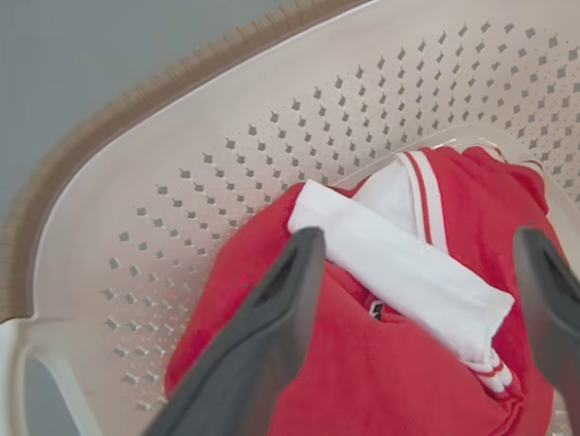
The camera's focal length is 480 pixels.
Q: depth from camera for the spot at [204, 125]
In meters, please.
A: Roughly 0.20 m
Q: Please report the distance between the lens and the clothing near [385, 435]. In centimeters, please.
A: Roughly 18 cm
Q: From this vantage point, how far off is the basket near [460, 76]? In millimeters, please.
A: Roughly 241 mm
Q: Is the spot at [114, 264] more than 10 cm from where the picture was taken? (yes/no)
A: Yes
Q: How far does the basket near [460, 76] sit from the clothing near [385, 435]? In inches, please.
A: Roughly 7 in
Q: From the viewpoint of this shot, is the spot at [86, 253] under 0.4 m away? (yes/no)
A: Yes
